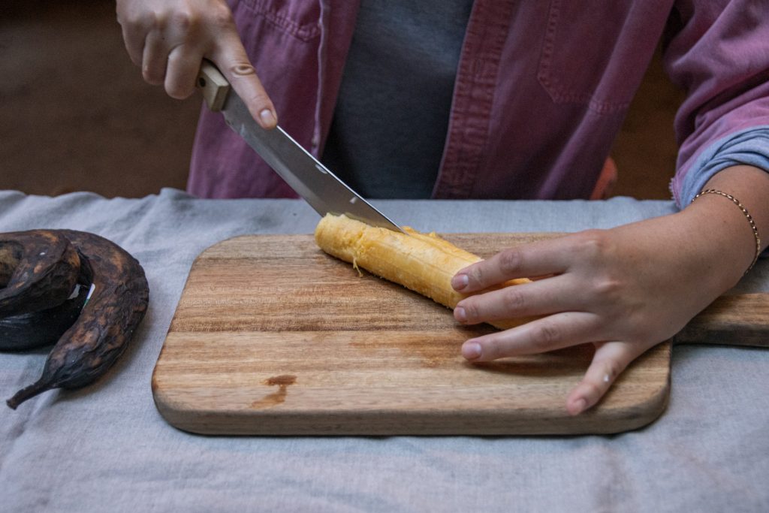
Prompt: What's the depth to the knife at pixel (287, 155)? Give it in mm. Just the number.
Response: 755

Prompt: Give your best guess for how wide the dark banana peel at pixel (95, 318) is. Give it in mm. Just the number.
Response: 37

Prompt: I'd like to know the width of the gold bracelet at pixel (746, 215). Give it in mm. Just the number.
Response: 3

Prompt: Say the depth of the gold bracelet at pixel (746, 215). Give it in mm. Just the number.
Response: 692

